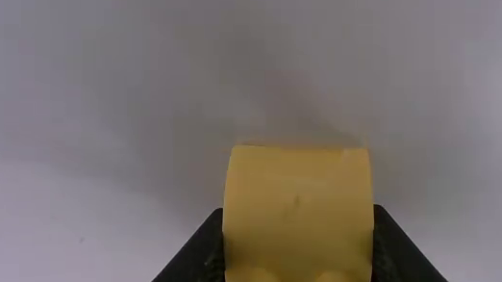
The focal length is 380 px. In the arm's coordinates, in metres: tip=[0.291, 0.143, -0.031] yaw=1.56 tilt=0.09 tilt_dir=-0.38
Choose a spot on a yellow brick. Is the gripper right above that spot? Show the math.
Yellow brick: at (298, 192)
Going straight down, the gripper lands at: (300, 228)
Gap right in the image ~ 0.000 m
Gap up in the image ~ 0.018 m
Image right, in the arm's axes = (cos(yaw), sin(yaw)) = (cos(1.56), sin(1.56)) = (0.011, 1.000)
Image up, in the arm's axes = (-sin(yaw), cos(yaw)) = (-1.000, 0.011)
Move = gap right * image right + gap up * image up = 0.000 * (0.011, 1.000) + 0.018 * (-1.000, 0.011) = (-0.018, 0.000) m
Goal = tip + move = (0.291, 0.143) + (-0.018, 0.000) = (0.273, 0.143) m
Distance to move = sqrt((-0.018)**2 + 0.000**2) = 0.018 m
Lined up (within 0.02 m)? 0.018 < 0.02, so yes
